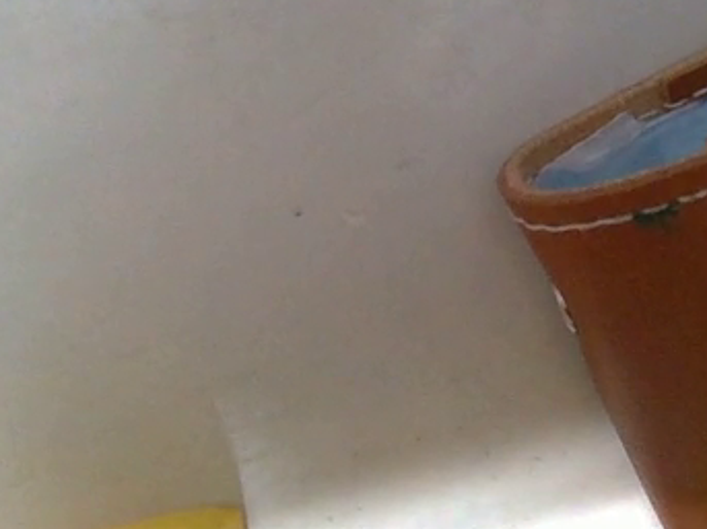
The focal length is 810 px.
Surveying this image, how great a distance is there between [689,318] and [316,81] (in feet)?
0.130

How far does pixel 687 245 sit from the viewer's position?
66mm

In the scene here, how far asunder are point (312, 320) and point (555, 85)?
32 millimetres

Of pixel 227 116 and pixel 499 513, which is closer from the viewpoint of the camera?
pixel 227 116

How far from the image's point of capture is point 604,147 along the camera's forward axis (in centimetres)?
7.1

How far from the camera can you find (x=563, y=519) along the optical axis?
9.5cm

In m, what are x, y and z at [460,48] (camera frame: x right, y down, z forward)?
(0.009, -0.019, 0.070)

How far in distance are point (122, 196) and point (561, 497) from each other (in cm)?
5.8

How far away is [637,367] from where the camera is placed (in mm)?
76

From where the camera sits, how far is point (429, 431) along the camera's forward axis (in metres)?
0.088

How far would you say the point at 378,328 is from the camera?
0.082 metres

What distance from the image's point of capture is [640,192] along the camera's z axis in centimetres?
6.4

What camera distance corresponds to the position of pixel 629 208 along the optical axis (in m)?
0.065

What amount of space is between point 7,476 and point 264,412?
1.01 inches

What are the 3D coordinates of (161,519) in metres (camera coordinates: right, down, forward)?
(-0.019, 0.026, 0.088)

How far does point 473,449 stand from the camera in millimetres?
89

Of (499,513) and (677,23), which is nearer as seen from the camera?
(677,23)

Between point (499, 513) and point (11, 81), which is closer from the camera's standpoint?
point (11, 81)

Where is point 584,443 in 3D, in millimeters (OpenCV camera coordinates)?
(26, 20, 90)
